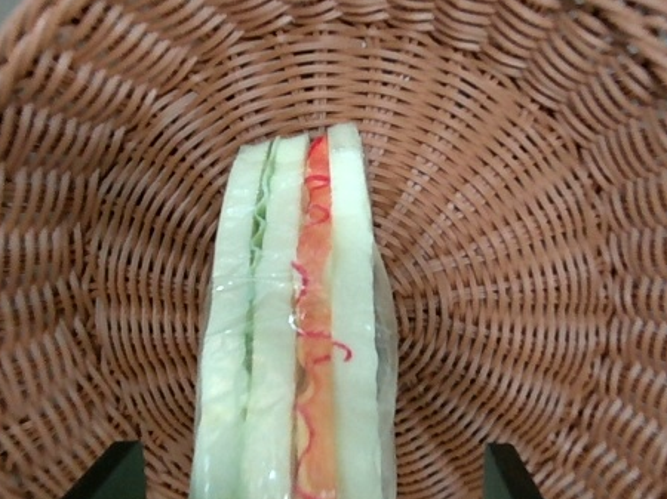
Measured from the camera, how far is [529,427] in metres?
0.239

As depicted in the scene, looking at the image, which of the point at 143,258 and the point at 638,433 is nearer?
the point at 638,433

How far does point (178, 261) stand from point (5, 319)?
67 millimetres

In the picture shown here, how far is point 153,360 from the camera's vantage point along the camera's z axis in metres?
0.247

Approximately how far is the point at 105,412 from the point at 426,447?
13.9 cm

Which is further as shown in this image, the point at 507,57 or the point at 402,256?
the point at 402,256

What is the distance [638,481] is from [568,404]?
0.130 ft

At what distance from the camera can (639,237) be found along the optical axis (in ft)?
0.694

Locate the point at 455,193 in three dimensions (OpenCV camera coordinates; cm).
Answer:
(4.8, -2.2, 22.5)

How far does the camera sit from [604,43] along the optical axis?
180mm

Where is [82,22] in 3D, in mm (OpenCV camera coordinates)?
(-80, -73, 190)

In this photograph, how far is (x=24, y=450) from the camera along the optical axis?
0.222 metres

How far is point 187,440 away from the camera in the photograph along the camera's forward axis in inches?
9.98

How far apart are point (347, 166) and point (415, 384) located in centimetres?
10.2

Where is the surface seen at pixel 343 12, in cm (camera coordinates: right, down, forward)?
(0.4, -8.8, 21.6)

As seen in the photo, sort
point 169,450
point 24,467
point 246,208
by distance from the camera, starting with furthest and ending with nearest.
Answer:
point 169,450 > point 24,467 > point 246,208

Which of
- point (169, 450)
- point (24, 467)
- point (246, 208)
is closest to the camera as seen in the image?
point (246, 208)

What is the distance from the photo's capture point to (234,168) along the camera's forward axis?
206 millimetres

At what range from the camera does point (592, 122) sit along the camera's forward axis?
0.206m

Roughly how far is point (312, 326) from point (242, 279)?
28 mm

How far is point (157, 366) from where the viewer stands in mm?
248

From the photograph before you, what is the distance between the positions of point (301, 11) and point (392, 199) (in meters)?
0.077

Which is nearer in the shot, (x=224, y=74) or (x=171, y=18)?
(x=171, y=18)
